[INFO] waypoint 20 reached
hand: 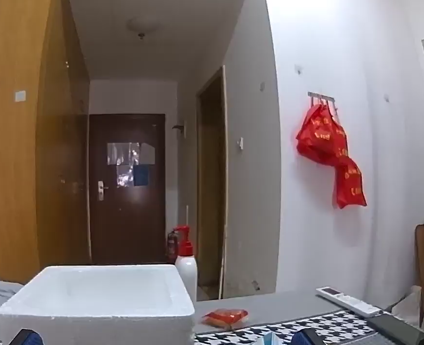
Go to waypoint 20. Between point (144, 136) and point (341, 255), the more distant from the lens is point (144, 136).
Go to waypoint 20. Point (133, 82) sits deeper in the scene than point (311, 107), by 2.38m.
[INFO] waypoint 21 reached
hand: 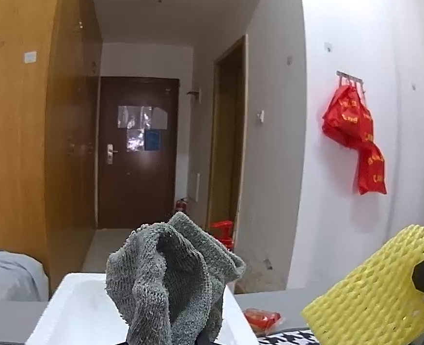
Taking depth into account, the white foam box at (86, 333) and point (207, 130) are 3.00m apart.
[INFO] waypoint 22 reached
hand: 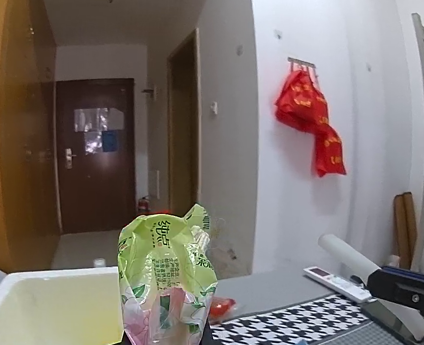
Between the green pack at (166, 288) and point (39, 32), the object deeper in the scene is point (39, 32).
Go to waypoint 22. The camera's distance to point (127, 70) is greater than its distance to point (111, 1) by 1.33m.
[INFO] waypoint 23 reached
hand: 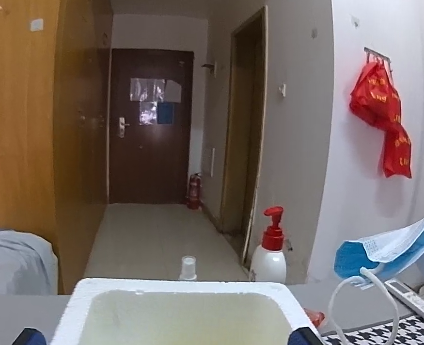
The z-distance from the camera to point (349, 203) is 1.47m.
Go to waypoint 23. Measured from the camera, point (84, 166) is 2.05m away.
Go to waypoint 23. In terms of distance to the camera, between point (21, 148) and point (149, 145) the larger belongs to point (149, 145).
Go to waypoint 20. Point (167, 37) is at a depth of 2.87m.
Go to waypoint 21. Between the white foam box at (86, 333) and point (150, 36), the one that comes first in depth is the white foam box at (86, 333).
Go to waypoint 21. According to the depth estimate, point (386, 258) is 0.17m from the camera.
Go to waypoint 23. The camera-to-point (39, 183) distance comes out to 1.20m.
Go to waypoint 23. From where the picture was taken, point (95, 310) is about 0.19m away.
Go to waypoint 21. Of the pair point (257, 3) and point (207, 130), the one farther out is point (207, 130).
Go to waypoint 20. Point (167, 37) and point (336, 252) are 2.51m apart.
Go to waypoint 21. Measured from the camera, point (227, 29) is 2.67m away.
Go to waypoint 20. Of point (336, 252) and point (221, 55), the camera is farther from point (221, 55).
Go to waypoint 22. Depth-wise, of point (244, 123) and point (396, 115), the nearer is point (244, 123).
